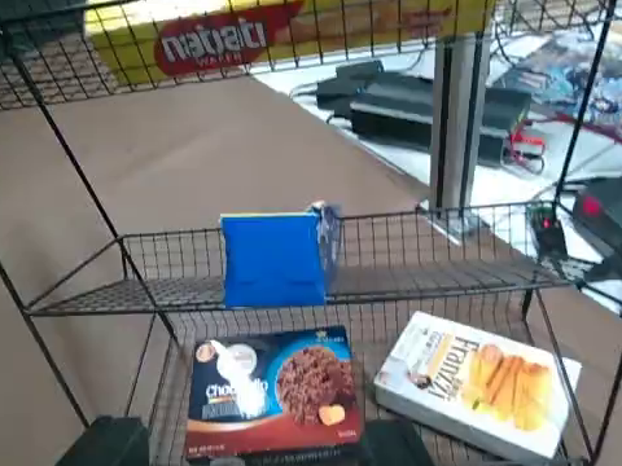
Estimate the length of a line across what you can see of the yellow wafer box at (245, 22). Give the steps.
Real size: about 19.1 cm
Edge pixels: (84, 22), (486, 22)
Size in the image = 486 - 84 = 402 px
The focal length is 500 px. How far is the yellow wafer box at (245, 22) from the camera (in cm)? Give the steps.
Distance from the camera = focal length * real size / size in the image = 500 * 19.1 / 402 = 23.8 cm
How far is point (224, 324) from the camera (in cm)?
60.0
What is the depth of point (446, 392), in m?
0.447
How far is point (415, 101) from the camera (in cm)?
76.8
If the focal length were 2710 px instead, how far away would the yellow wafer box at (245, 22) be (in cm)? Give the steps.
Distance from the camera = focal length * real size / size in the image = 2710 * 19.1 / 402 = 128.8 cm
